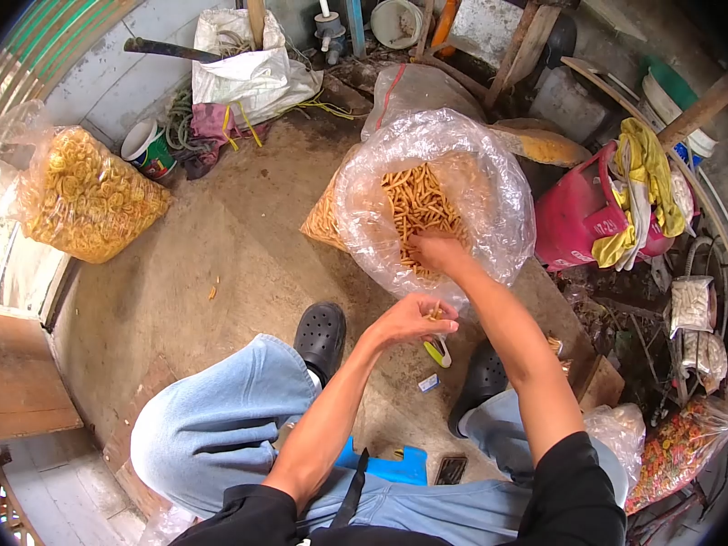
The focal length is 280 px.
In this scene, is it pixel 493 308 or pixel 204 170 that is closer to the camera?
pixel 493 308

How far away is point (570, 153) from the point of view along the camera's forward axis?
1.638 feet

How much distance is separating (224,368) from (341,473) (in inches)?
10.53

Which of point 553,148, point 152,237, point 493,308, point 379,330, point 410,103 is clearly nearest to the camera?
point 493,308

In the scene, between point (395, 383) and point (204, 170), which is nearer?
point (395, 383)

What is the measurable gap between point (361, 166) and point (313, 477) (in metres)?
0.473

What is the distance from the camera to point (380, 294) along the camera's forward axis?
716 millimetres

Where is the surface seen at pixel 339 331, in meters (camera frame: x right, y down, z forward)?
(-0.058, 0.135, 0.640)

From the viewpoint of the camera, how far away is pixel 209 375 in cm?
32.4

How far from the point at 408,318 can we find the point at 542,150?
1.655 ft

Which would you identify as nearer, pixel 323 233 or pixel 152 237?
pixel 323 233

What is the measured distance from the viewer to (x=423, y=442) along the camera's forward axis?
63.5 centimetres

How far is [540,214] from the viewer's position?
25.02 inches

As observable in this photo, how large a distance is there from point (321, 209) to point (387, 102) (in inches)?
14.39

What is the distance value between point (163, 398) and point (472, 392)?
638mm

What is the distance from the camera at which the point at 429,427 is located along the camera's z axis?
64.5 cm

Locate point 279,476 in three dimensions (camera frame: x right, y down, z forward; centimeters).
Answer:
(-10.4, 25.1, 26.7)

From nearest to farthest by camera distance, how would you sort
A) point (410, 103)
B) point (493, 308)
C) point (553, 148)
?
point (493, 308) → point (553, 148) → point (410, 103)

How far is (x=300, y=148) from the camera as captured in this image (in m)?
0.811

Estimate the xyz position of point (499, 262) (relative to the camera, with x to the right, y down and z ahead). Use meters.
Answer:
(0.256, -0.021, 0.485)

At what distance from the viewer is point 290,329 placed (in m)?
0.708

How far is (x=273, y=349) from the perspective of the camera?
0.488m

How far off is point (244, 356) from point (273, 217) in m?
0.464
